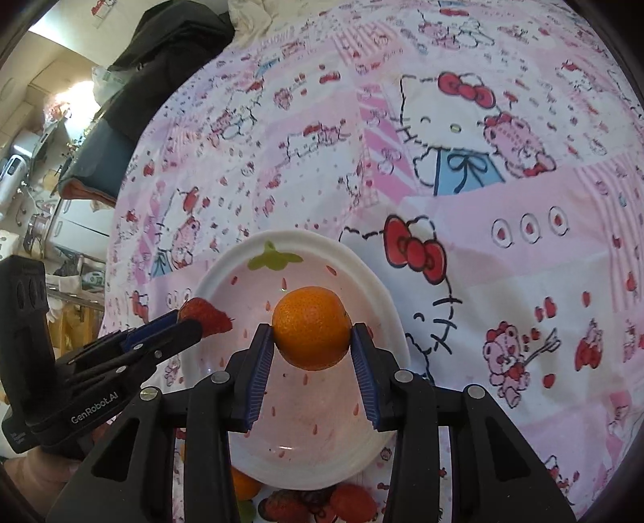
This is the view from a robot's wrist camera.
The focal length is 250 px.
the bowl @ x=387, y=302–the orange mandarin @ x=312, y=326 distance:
1.9 inches
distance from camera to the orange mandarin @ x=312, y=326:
4.4 inches
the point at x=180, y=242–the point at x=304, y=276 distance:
6.4 inches
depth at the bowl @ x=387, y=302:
5.3 inches
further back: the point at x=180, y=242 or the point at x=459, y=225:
The point at x=180, y=242
